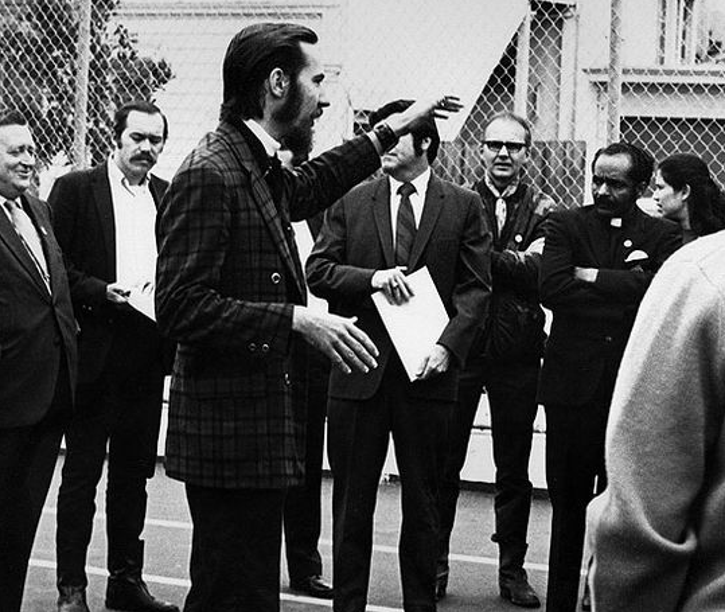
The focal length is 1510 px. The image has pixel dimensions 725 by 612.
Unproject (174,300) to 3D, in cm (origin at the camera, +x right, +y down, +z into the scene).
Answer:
(-49, -1, 389)

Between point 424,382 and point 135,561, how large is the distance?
147 cm

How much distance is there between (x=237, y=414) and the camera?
3937 mm

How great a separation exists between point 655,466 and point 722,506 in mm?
110

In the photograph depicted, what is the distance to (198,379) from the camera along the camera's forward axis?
396 centimetres

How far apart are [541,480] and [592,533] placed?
22.1 feet

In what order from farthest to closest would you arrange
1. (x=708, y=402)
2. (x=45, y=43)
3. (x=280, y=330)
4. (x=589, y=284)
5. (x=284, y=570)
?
(x=45, y=43) > (x=284, y=570) > (x=589, y=284) > (x=280, y=330) > (x=708, y=402)

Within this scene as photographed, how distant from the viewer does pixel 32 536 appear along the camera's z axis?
575cm

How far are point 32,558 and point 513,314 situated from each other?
252 cm

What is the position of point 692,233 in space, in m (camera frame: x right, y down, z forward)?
(1.34, -0.29, 6.12)

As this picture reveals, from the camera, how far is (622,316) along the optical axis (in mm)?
5784

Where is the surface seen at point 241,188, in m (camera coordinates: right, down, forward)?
(-0.32, -0.31, 3.95)

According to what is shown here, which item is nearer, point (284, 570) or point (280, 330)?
point (280, 330)

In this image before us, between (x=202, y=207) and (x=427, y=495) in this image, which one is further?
(x=427, y=495)

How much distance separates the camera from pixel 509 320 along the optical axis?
655 centimetres

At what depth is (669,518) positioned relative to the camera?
219 centimetres

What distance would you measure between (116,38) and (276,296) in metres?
6.42

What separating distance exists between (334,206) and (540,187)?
2.63 m

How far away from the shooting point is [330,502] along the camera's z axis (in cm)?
903

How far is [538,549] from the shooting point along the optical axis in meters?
7.66

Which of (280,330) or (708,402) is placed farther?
(280,330)

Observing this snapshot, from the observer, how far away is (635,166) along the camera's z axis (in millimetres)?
5903

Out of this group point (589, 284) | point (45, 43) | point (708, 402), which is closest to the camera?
point (708, 402)
